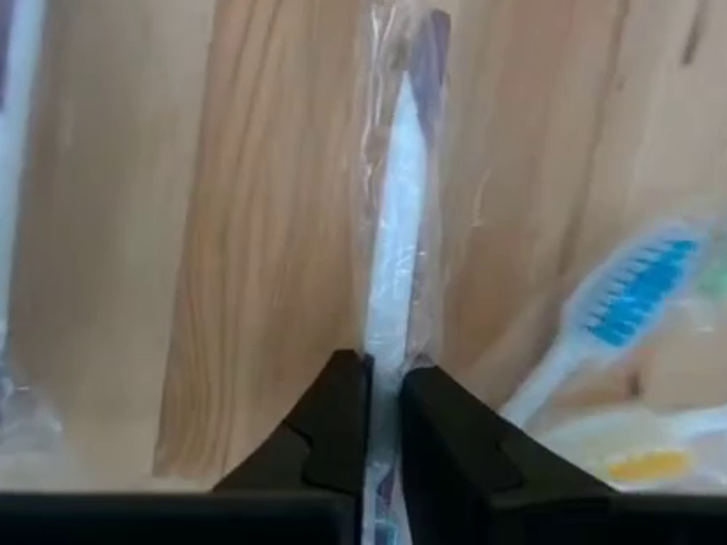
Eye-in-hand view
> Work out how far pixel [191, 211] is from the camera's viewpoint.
10.3 centimeters
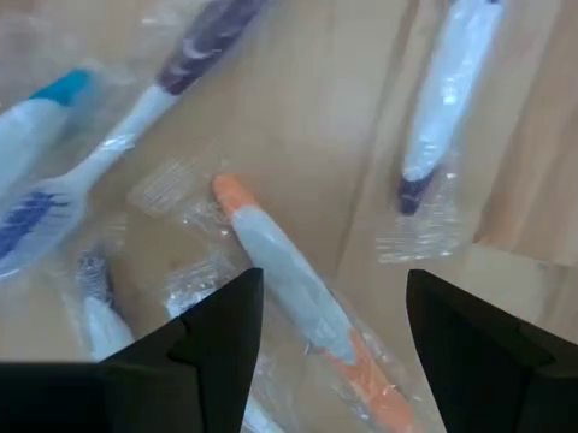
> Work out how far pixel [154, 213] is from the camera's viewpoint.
11.3 centimeters
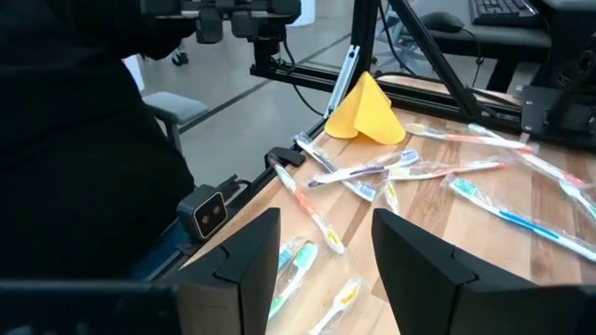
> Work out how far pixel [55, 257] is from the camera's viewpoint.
47.5 centimeters
